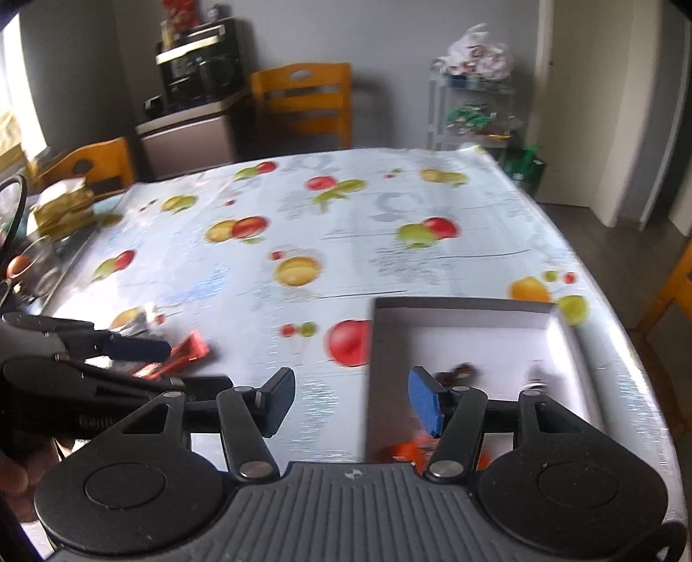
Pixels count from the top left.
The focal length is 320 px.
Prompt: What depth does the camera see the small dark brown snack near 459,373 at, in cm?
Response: Roughly 26.4cm.

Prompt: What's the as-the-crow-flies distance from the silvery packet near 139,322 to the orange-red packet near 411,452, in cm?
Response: They're about 30.4cm apart.

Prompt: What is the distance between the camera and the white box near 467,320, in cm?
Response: 29.8cm.

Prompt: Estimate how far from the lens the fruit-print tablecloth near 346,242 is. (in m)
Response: Its depth is about 0.417m.

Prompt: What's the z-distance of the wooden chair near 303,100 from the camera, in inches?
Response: It's 46.0in away.

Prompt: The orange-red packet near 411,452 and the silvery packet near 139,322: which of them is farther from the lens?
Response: It's the silvery packet.

